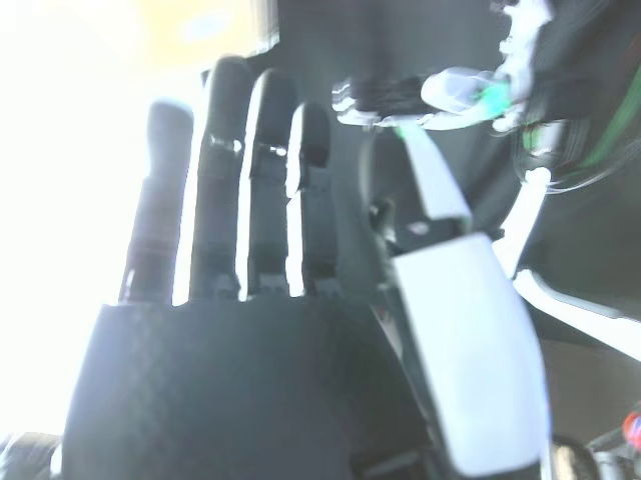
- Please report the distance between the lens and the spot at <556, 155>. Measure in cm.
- 38.6 centimetres
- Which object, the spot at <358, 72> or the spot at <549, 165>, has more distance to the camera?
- the spot at <358, 72>
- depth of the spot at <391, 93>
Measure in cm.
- 32.6 centimetres
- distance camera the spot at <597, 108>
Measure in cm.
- 38.0 centimetres
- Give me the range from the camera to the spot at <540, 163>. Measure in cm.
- 40.0 centimetres
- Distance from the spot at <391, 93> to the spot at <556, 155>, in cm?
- 23.3 centimetres
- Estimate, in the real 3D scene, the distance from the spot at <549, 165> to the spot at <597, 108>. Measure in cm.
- 9.2 centimetres
